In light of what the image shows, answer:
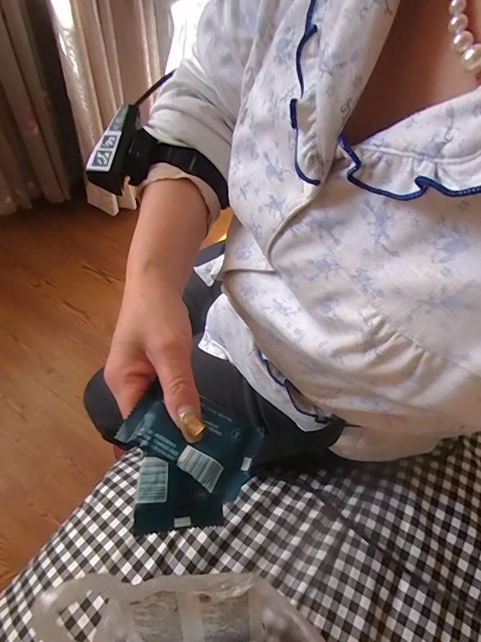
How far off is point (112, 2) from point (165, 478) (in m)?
1.339

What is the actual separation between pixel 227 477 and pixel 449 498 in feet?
1.149

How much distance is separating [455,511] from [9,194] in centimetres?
158.1

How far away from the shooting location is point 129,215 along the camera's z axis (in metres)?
1.553

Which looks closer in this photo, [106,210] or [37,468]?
[37,468]

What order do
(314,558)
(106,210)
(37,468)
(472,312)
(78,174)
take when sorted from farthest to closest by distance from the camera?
(78,174) → (106,210) → (37,468) → (314,558) → (472,312)

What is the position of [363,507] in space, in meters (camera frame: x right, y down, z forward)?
(0.141, 0.214, 0.447)

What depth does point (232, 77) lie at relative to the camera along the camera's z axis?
30.3cm

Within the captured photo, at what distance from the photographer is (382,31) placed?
162mm

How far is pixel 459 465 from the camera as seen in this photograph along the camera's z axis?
477mm

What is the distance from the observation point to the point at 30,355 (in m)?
1.141

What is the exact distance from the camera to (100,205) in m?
1.462

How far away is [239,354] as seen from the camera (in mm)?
429

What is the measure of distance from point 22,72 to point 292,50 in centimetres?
136.7

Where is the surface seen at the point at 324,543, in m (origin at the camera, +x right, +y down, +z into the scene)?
(0.090, 0.238, 0.417)

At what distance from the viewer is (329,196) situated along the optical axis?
8.14 inches

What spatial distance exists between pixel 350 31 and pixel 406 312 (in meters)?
0.126

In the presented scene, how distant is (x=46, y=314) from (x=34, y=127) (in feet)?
1.934

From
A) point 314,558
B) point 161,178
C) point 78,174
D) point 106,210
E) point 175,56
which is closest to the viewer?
point 161,178

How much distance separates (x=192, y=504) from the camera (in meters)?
0.248

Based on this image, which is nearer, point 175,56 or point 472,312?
point 472,312

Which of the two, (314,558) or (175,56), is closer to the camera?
(314,558)

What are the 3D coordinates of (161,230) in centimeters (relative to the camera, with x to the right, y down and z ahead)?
(-6.1, -7.0, 30.0)
